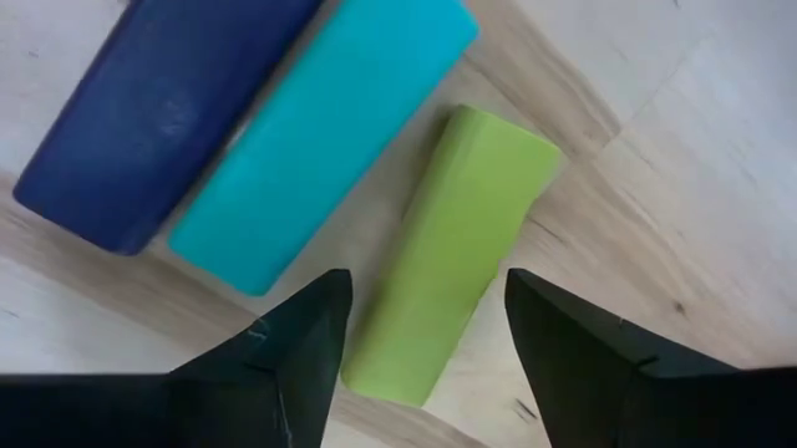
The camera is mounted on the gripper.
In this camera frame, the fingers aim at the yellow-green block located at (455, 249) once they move up.
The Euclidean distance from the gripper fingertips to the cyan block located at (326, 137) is 5 cm.
